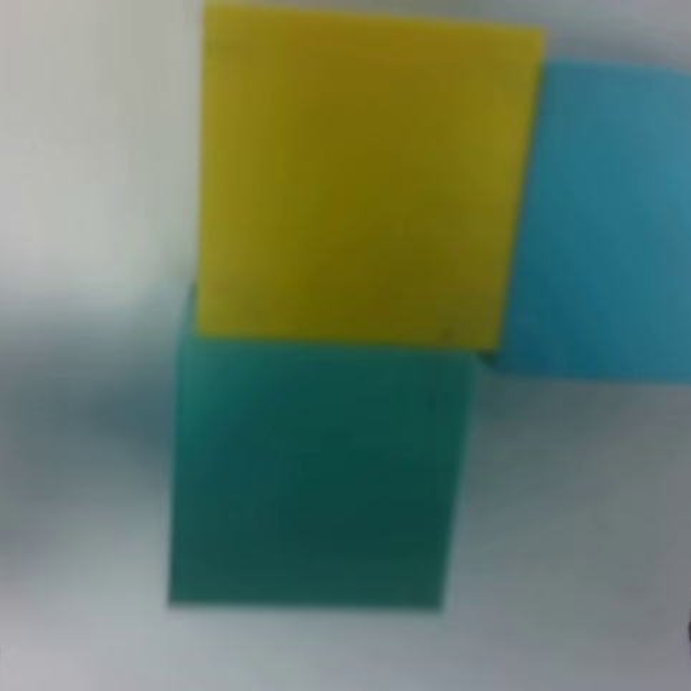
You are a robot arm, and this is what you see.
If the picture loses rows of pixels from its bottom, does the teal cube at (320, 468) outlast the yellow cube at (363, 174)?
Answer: No
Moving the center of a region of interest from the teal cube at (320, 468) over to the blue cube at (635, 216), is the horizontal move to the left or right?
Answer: Right
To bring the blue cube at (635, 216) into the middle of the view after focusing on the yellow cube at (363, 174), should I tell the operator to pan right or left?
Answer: Right
